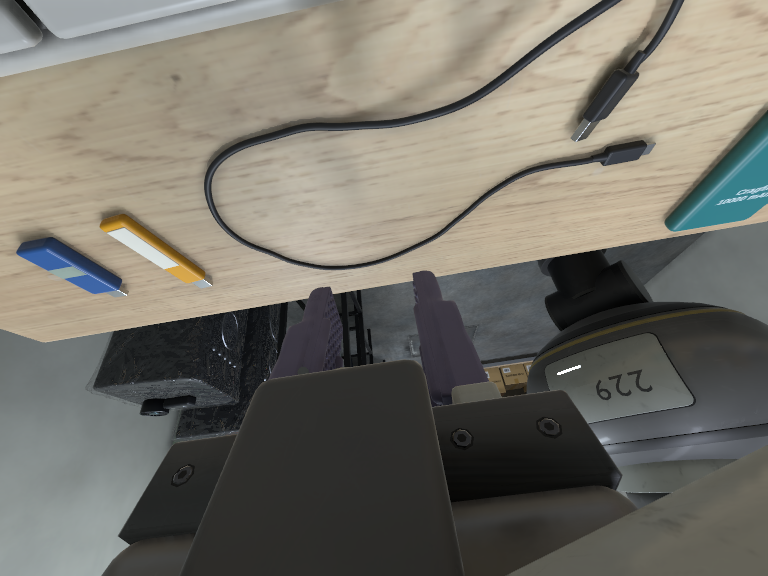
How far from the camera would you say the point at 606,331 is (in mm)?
413

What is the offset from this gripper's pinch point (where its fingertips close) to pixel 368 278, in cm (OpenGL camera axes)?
(-1.1, 1.7, -14.1)

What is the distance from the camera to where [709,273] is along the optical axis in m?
1.896

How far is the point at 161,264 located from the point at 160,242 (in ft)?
0.069

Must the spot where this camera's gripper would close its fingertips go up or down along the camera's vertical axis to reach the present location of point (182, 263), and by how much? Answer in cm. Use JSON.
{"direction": "up", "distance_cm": 2.6}

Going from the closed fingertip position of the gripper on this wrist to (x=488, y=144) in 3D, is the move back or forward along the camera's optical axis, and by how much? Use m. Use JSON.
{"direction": "forward", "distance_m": 0.029}

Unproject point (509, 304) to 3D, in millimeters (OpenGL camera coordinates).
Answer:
(1008, -132, -2448)

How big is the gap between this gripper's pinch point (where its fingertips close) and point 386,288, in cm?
186.5

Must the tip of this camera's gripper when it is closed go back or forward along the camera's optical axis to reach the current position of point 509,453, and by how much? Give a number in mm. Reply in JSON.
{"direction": "back", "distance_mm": 99}

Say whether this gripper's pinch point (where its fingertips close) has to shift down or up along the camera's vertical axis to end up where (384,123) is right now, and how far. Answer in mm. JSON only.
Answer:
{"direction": "up", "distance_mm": 93}

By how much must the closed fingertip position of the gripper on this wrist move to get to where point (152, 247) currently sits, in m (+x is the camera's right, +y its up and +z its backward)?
(-0.160, 0.036, -0.058)

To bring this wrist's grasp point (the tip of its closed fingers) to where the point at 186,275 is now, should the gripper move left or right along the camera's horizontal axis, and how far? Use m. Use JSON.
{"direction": "left", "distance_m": 0.157}

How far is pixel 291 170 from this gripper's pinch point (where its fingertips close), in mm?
100

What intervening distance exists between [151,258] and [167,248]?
0.046 feet

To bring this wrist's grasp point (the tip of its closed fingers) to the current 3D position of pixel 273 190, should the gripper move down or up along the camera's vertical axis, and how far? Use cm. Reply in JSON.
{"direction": "up", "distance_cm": 7.1}

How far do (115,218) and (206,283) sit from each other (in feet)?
0.268

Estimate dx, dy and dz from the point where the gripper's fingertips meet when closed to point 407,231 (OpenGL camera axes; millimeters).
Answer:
(23, 53, -89)

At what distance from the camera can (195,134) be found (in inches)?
6.38

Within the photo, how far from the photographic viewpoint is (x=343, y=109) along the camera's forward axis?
0.160 metres

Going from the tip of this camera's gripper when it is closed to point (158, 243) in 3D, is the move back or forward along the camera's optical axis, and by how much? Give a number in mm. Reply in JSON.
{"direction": "forward", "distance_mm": 61}
